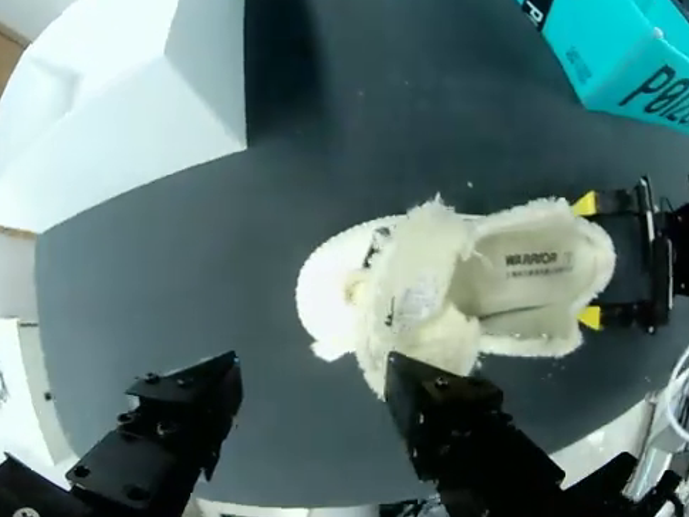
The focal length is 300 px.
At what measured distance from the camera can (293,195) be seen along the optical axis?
0.250 metres

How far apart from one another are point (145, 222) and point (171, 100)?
15.4 centimetres

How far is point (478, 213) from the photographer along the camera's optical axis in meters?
0.238

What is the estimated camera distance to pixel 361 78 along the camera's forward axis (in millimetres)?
256

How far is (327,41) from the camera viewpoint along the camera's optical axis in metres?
0.264

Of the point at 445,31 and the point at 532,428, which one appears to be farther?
the point at 445,31

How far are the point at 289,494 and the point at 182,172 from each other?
342 mm

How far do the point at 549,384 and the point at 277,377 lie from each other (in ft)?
0.836

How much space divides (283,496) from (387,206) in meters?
0.296

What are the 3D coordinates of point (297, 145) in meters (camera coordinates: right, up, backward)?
(-0.041, 0.101, -0.254)

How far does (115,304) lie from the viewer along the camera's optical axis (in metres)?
0.254

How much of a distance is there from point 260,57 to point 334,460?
41.5cm

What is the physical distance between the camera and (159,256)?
25.4 centimetres

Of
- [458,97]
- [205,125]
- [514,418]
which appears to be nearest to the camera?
[205,125]

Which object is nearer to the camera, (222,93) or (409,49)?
(222,93)

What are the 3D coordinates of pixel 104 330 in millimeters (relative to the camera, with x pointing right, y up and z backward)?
(-268, -85, -253)

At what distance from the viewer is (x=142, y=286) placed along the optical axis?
0.253 meters

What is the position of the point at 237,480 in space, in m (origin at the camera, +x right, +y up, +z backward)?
(-0.101, -0.229, -0.231)

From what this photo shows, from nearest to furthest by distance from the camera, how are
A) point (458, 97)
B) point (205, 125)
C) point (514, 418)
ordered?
point (205, 125)
point (514, 418)
point (458, 97)

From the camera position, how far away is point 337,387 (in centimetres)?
23.4

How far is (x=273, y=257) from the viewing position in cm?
24.6

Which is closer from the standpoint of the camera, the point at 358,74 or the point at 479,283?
the point at 479,283

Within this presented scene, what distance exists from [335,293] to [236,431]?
0.569ft
